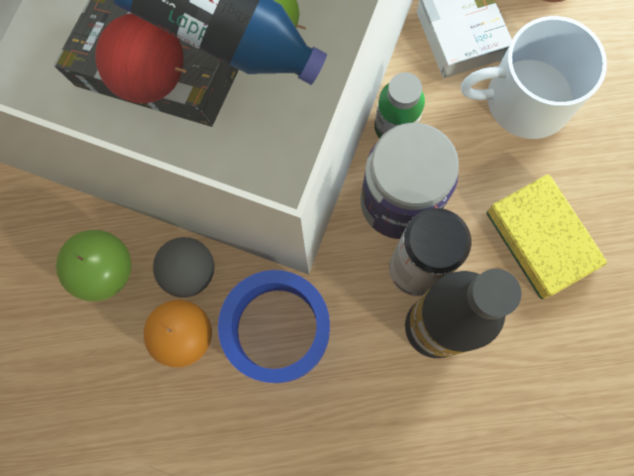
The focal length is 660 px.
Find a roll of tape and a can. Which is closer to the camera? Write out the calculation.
Roll of tape: pixel (251, 294), depth ≈ 61.0 cm
Can: pixel (429, 250), depth ≈ 51.3 cm
Depths: 51.3 < 61.0
Answer: can
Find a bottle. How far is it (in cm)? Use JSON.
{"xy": [399, 103], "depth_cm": 59.4}
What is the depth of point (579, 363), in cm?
62.4
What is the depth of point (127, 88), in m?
0.563
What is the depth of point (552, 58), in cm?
67.5
